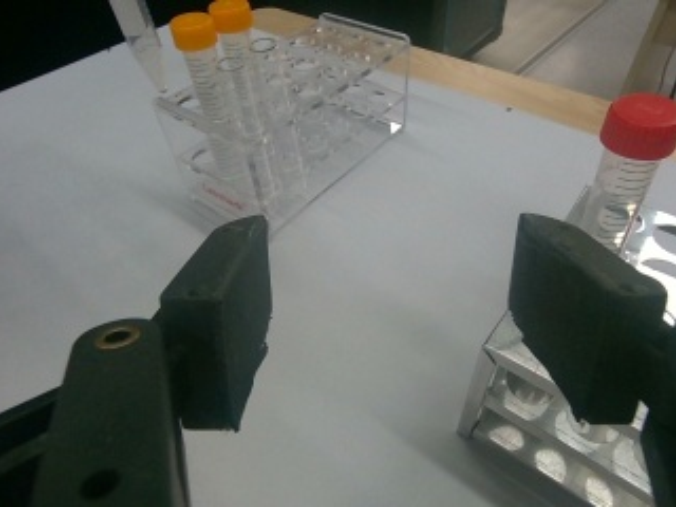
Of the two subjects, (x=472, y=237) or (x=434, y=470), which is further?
(x=472, y=237)

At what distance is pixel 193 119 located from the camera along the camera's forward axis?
0.844ft

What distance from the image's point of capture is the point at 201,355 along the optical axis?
7.4cm

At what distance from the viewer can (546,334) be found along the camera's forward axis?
0.089 meters

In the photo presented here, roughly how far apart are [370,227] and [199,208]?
11.8cm

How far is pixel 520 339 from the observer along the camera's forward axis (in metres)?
0.150

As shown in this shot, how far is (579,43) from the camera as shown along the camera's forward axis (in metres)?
2.017

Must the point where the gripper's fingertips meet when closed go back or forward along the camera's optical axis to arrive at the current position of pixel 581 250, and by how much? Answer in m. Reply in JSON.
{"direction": "back", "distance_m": 0.030}

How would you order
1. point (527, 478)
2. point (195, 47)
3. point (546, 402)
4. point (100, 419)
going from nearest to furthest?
point (100, 419) < point (546, 402) < point (527, 478) < point (195, 47)

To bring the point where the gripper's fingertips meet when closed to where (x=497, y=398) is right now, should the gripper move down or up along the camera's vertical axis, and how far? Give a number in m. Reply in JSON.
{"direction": "down", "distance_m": 0.047}

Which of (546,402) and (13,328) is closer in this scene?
(546,402)

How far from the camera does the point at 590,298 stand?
75mm

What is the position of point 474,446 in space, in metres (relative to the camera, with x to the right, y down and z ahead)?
(0.060, 0.084, 0.197)

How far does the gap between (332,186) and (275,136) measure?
0.251 feet

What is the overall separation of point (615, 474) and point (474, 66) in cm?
43.0

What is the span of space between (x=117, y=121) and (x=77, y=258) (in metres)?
0.162

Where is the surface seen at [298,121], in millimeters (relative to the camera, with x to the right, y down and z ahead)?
(-22, -76, 265)

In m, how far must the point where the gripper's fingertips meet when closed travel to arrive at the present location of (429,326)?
0.137

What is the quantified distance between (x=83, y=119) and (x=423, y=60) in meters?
0.339

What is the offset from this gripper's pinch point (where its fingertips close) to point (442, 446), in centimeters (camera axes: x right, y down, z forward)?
(3.2, 7.8, 8.7)

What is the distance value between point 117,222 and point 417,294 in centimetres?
20.3

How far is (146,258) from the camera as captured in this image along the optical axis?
28.7cm

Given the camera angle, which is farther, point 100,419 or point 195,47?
point 195,47

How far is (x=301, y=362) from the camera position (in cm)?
23.1

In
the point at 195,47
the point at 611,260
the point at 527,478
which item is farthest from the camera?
the point at 195,47

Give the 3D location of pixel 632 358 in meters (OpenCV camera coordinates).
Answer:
(0.048, 0.017, 0.072)

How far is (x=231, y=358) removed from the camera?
0.251 feet
